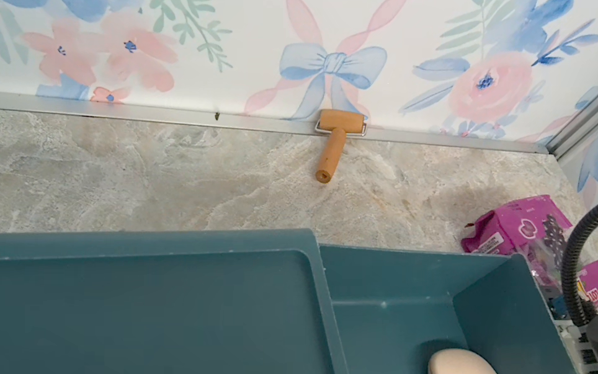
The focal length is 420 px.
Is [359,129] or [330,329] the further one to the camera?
[359,129]

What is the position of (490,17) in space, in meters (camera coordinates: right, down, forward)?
(0.248, -0.202, 0.547)

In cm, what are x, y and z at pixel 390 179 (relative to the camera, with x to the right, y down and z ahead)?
(12.5, -0.7, 56.4)

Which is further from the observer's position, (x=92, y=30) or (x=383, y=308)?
(x=92, y=30)

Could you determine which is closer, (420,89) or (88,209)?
(88,209)

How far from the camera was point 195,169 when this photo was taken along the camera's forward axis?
1.542 feet

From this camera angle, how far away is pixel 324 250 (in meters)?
0.215

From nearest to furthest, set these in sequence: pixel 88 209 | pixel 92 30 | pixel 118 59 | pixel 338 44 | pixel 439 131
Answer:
1. pixel 88 209
2. pixel 92 30
3. pixel 118 59
4. pixel 338 44
5. pixel 439 131

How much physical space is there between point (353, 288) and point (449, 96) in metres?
0.465

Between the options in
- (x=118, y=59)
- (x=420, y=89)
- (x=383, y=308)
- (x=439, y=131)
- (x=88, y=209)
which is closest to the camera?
(x=383, y=308)

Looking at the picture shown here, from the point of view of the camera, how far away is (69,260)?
0.499 feet

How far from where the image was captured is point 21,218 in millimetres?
379

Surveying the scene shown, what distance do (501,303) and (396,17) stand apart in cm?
36.1

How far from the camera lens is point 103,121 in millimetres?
468

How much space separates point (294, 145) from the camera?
0.542 metres

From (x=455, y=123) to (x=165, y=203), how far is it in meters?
0.479

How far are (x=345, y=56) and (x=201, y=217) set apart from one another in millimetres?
264

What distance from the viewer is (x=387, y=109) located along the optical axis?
0.626 metres

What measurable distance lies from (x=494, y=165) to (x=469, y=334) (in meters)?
0.439

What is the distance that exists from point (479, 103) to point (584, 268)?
0.923ft

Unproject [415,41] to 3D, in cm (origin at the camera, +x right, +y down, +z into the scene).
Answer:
(15.1, -17.3, 54.9)

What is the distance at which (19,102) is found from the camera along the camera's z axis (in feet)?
1.488

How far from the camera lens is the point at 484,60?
60.0 centimetres
